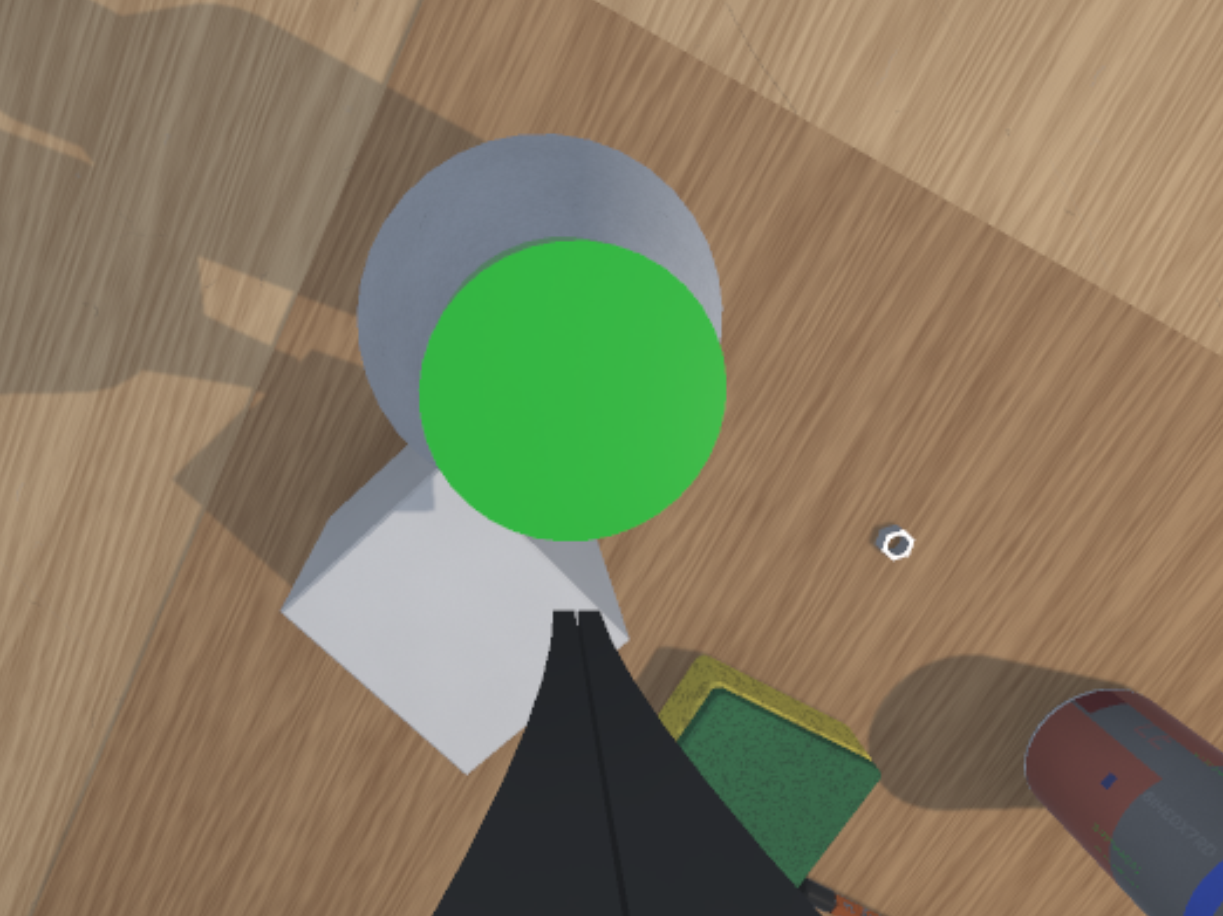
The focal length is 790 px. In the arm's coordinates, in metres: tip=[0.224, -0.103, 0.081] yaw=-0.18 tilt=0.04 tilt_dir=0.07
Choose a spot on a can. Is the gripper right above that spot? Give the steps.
Can: pixel (1165, 825)
Going straight down, the gripper lands at: (539, 454)
Offset right in the image ≈ 0.180 m
Offset up in the image ≈ -0.098 m
Image right, in the arm's axes = (cos(yaw), sin(yaw)) = (cos(-0.18), sin(-0.18)) = (0.984, -0.179)
Image up, in the arm's axes = (-sin(yaw), cos(yaw)) = (0.179, 0.984)
Move = offset right × image right + offset up × image up = 0.180 × (0.984, -0.179) + (-0.098) × (0.179, 0.984) = (0.160, -0.129) m
Target = tip + move = (0.224, -0.103) + (0.160, -0.129) = (0.384, -0.232) m
Distance to move = √(0.160² + (-0.129)²) = 0.206 m
Lined up (within 0.02 m)? 0.206 ≥ 0.02, so no
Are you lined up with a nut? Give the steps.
Nut: pixel (900, 547)
Going straight down, the gripper lands at: (539, 454)
Offset right in the image ≈ 0.120 m
Offset up in the image ≈ -0.034 m
Image right, in the arm's axes = (cos(yaw), sin(yaw)) = (cos(-0.18), sin(-0.18)) = (0.984, -0.179)
Image up, in the arm's axes = (-sin(yaw), cos(yaw)) = (0.179, 0.984)
Move = offset right × image right + offset up × image up = 0.120 × (0.984, -0.179) + (-0.034) × (0.179, 0.984) = (0.112, -0.055) m
Target = tip + move = (0.224, -0.103) + (0.112, -0.055) = (0.336, -0.158) m
Distance to move = √(0.112² + (-0.055)²) = 0.125 m
Lined up (within 0.02 m)? 0.125 ≥ 0.02, so no
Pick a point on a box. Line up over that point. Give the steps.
Box: pixel (443, 607)
Going straight down, the gripper lands at: (539, 454)
Offset right in the image ≈ -0.028 m
Offset up in the image ≈ -0.019 m
Image right, in the arm's axes = (cos(yaw), sin(yaw)) = (cos(-0.18), sin(-0.18)) = (0.984, -0.179)
Image up, in the arm's axes = (-sin(yaw), cos(yaw)) = (0.179, 0.984)
Move = offset right × image right + offset up × image up = -0.028 × (0.984, -0.179) + (-0.019) × (0.179, 0.984) = (-0.031, -0.014) m
Target = tip + move = (0.224, -0.103) + (-0.031, -0.014) = (0.193, -0.117) m
Distance to move = √((-0.031)² + (-0.014)²) = 0.034 m
Lined up before the move (within 0.02 m)? 0.034 ≥ 0.02, so no
